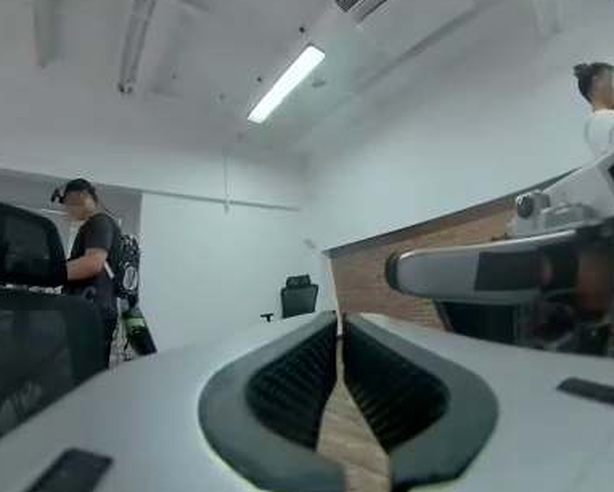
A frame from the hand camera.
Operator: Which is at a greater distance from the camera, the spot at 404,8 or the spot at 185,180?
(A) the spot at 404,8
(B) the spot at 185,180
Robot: (B)
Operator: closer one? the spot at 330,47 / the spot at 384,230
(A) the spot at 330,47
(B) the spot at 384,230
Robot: (A)
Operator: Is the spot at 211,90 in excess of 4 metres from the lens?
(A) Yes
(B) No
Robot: (B)
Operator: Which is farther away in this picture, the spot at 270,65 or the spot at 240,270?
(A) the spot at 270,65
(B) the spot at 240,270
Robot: (B)
